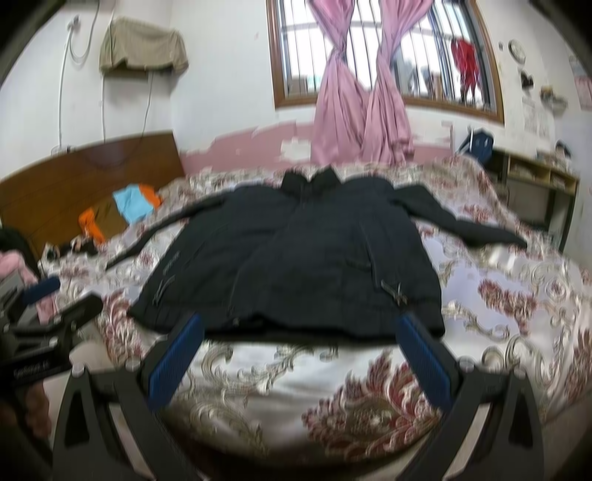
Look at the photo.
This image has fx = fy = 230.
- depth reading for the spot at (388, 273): 306 mm.
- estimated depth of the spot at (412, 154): 1309 mm.
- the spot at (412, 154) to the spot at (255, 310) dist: 1534 mm.
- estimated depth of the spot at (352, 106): 1209 mm.
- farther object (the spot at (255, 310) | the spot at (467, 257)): The spot at (467, 257).
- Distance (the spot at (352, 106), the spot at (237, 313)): 1440 mm.
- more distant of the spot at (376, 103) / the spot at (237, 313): The spot at (376, 103).
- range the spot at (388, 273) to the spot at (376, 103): 1360 mm.
